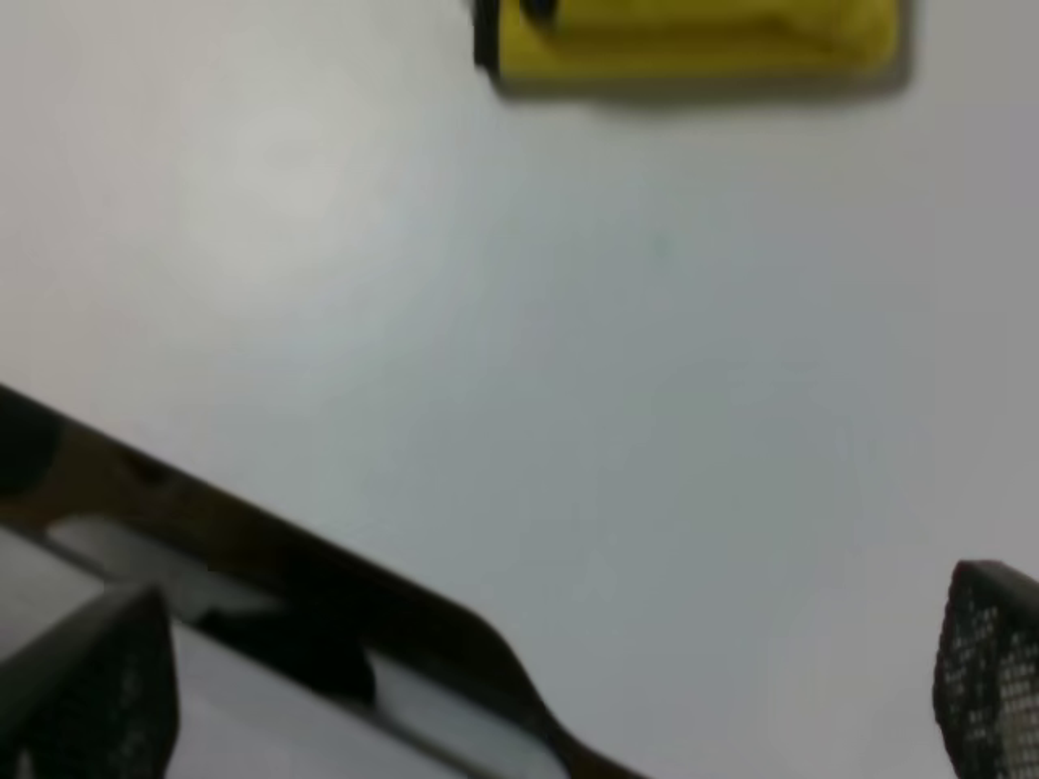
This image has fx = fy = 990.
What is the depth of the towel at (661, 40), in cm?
37.5
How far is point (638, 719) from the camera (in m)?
0.358
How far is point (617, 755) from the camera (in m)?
0.357
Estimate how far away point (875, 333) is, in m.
0.367
